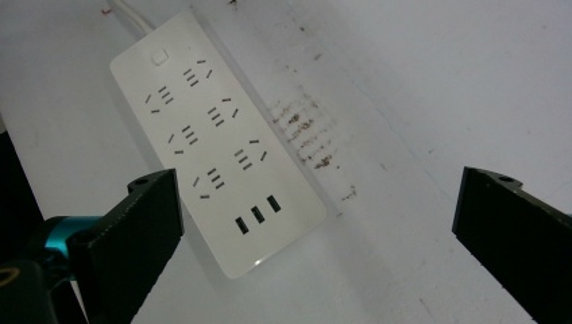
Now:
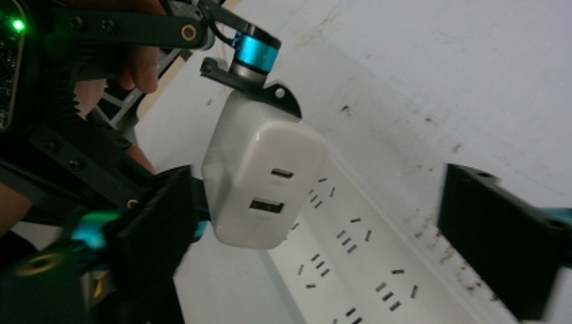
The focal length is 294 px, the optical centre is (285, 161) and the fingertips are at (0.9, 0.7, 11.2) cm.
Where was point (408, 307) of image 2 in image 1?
[257, 167]
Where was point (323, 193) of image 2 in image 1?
[200, 73]
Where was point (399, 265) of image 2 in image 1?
[256, 137]
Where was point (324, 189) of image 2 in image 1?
[202, 70]
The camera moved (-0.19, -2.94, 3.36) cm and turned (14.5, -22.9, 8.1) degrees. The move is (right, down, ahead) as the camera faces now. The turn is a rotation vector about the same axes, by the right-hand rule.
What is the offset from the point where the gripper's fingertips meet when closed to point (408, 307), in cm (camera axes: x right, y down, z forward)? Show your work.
Match in image 1: (257, 167)
Lens distortion: small
Corrected for the turn = (257, 167) rotated by (-14.5, 22.9, -8.1) degrees = (386, 242)
Parallax in y = 242 - 307 = -65 px
Pixels from centre = 242 - 161 = 81 px
Depth = (focal length * move down - pixels from centre * move ahead) / parallax = (294 * (-2.94) - 81 * 3.36) / (-65) = (-864.36 - 272.16) / (-65) = -1136.52 / (-65) = 17.5 cm
Right of the camera = (x - centre x) * depth / focal length = (408 - 285) * 17.5 / 294 = 7.3 cm
Down from the camera = (y - centre y) * depth / focal length = (307 - 161) * 17.5 / 294 = 8.7 cm
Offset = (right, down, depth) - fingertips = (7.3, 8.7, 17.5) - (0.9, 0.7, 11.2) = (6.4, 8.0, 6.3) cm
Between the fingers? no
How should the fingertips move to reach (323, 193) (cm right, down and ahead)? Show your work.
Match in image 1: (200, 73)
Lens distortion: small
Corrected for the turn = (200, 73) rotated by (-14.5, 22.9, -8.1) degrees = (315, 156)
Parallax in y = 156 - 193 = -37 px
Pixels from centre = 156 - 161 = -5 px
Depth = (focal length * move down - pixels from centre * move ahead) / parallax = (294 * (-2.94) - (-5) * 3.36) / (-37) = (-864.36 - (-16.8)) / (-37) = -847.56 / (-37) = 22.9 cm
Right of the camera = (x - centre x) * depth / focal length = (323 - 285) * 22.9 / 294 = 3.0 cm
Down from the camera = (y - centre y) * depth / focal length = (193 - 161) * 22.9 / 294 = 2.5 cm
Offset = (right, down, depth) - fingertips = (3.0, 2.5, 22.9) - (0.9, 0.7, 11.2) = (2.1, 1.8, 11.7) cm
Between the fingers? no
